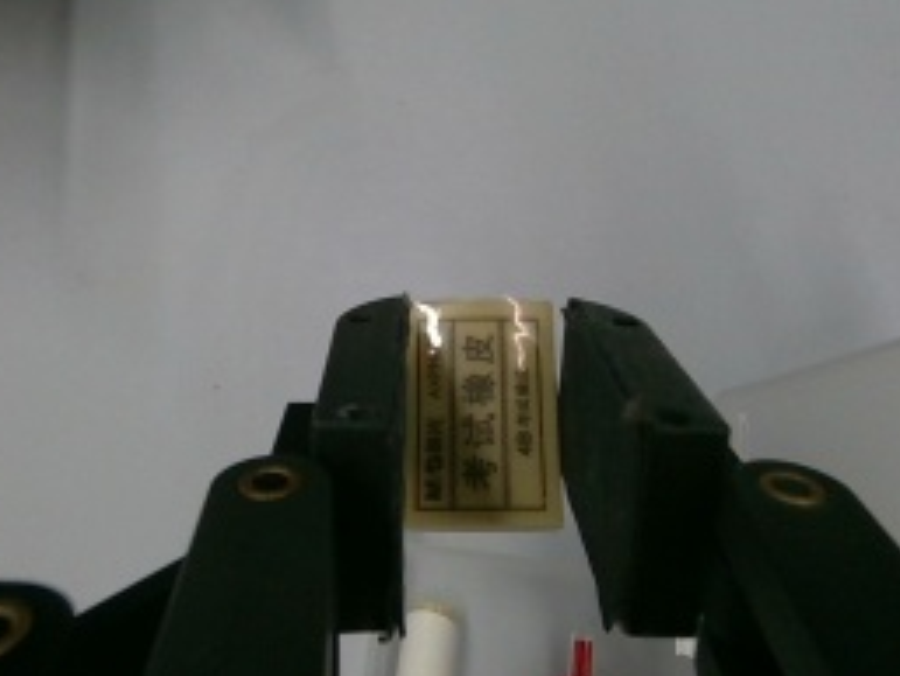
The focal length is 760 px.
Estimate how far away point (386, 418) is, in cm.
7.3
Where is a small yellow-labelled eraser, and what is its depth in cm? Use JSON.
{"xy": [478, 422], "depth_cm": 8.8}
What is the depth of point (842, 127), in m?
0.231
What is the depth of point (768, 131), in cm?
23.2
